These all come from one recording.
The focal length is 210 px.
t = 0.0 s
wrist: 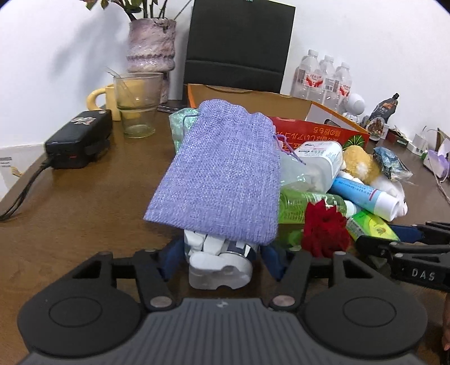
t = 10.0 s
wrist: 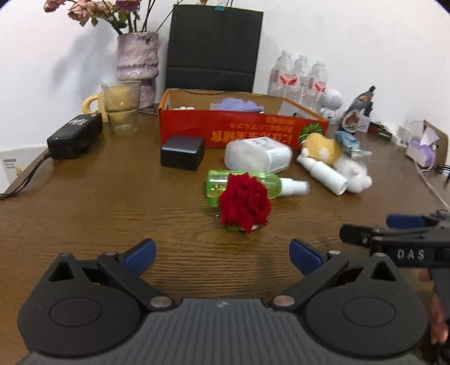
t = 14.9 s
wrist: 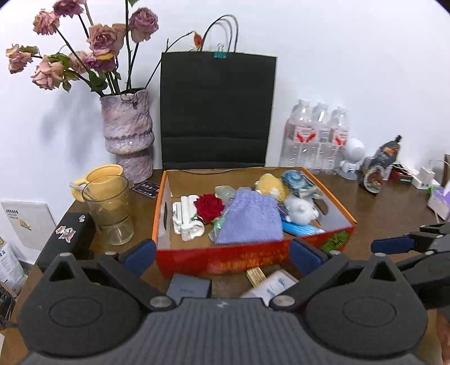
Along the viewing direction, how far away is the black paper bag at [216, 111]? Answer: 440 millimetres
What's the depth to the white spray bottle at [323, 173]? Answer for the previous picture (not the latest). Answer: 294 millimetres
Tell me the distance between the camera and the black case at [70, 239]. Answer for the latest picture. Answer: 277 millimetres
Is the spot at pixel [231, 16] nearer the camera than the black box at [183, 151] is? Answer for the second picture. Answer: no
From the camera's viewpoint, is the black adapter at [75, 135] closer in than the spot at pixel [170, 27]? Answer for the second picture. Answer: yes
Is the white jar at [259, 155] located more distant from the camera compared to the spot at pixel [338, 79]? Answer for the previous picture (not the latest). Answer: no
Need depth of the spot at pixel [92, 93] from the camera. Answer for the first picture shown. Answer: 362 millimetres
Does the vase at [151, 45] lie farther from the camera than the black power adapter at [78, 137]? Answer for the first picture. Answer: yes
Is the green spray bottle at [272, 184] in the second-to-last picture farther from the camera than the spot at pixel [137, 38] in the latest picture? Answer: no
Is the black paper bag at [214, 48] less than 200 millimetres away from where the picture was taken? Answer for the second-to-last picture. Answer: no
